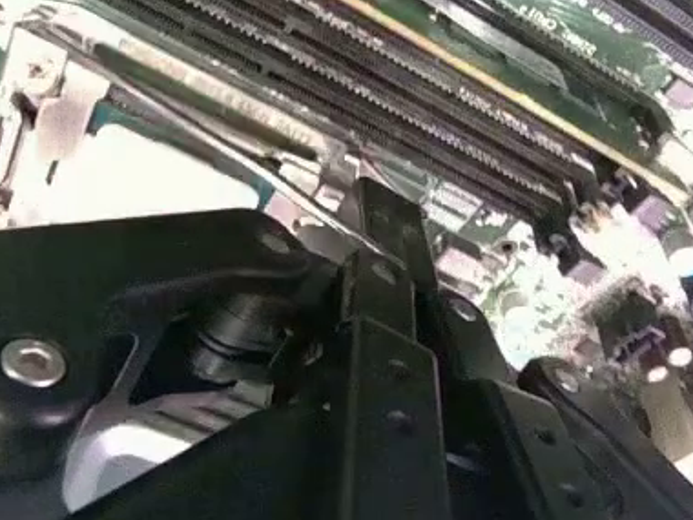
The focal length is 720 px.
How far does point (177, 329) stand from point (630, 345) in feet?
0.427

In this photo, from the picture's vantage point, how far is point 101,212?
0.170 m

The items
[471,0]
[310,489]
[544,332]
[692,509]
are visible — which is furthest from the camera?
[544,332]

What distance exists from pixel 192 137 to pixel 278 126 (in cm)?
1.9

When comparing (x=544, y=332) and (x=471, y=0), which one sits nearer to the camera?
(x=471, y=0)

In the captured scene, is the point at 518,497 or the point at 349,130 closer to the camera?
the point at 518,497

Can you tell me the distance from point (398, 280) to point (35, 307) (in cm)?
6.3

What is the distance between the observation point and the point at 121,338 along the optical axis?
0.292ft

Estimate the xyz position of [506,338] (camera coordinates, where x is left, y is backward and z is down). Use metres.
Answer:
(-0.044, -0.201, 0.022)

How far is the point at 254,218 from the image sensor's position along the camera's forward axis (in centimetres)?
11.5

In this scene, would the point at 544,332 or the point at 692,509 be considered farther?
the point at 544,332

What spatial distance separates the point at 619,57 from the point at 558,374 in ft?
0.230

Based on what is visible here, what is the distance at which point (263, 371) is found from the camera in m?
0.111

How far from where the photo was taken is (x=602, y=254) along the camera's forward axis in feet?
0.516

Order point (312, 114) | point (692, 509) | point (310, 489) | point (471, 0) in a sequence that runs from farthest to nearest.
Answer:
point (312, 114) → point (471, 0) → point (692, 509) → point (310, 489)

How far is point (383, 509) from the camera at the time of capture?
6.8 cm

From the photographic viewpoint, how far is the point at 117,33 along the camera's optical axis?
147mm

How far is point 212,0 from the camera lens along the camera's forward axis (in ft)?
0.463

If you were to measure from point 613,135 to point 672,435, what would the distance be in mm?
103

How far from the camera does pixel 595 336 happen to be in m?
0.200

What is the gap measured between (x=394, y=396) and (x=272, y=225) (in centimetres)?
4.1

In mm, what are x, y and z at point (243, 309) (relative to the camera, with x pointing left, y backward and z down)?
(15, -105, 7)

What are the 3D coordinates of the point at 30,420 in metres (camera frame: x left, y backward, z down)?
(0.029, -0.065, 0.015)
